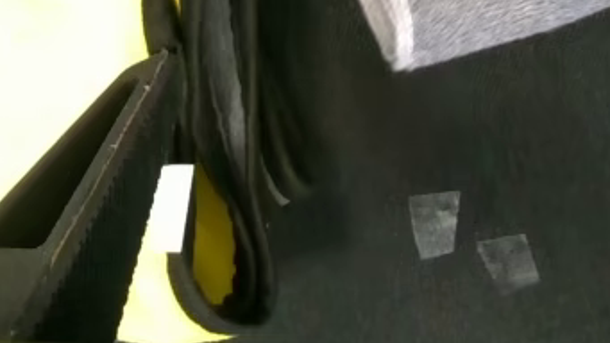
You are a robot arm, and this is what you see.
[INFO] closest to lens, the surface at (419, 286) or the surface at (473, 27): the surface at (473, 27)
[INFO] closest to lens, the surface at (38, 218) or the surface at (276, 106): the surface at (38, 218)
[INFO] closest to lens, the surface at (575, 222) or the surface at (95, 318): the surface at (95, 318)
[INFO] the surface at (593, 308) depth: 239 millimeters
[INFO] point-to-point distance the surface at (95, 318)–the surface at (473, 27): 160 millimeters
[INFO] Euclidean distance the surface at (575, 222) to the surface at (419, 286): 68 millimeters
